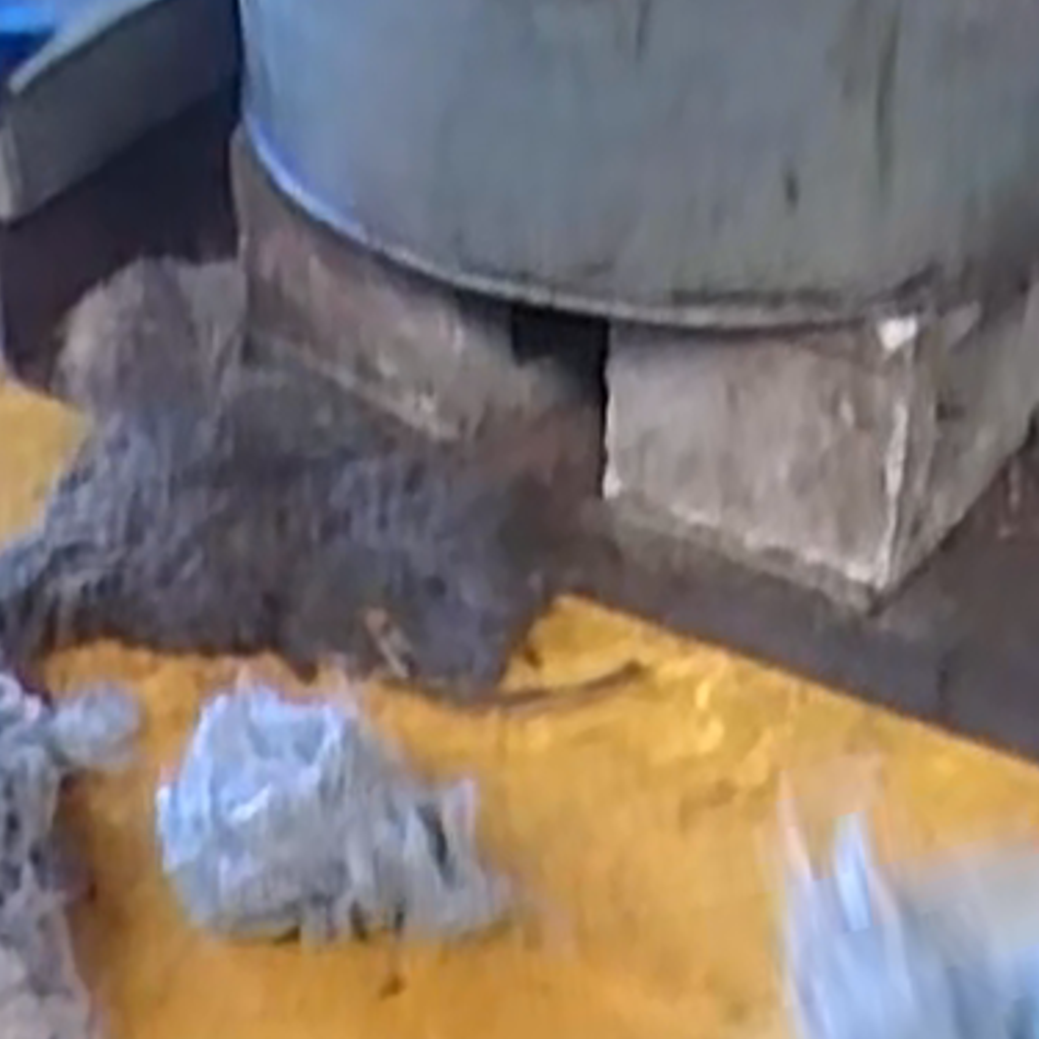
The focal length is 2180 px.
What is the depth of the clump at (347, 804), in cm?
104.9
